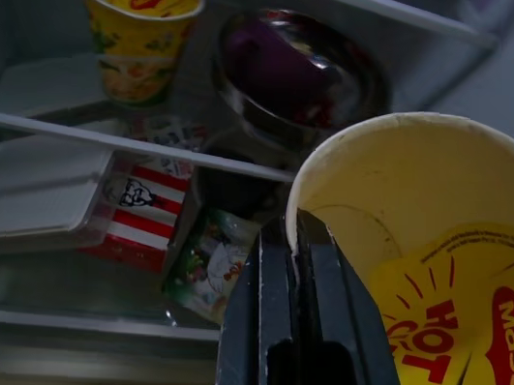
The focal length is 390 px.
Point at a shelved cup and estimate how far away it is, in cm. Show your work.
Position in the image: (140, 25)
Endpoints: (94, 37), (203, 9)
Size in the image = √((203 - 94)² + (37 - 9)²) = 113 px
Actual size ≈ 9.6 cm
Distance from the camera = focal length · actual size / size in the image = 390 · 9.6 / 113 = 33.1 cm
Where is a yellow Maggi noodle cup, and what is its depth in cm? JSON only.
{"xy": [428, 252], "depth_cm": 14.4}
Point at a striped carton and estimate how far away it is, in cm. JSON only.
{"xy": [142, 209], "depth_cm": 50.8}
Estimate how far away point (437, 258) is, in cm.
14.1
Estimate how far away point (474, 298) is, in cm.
12.9
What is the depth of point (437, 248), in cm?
14.1
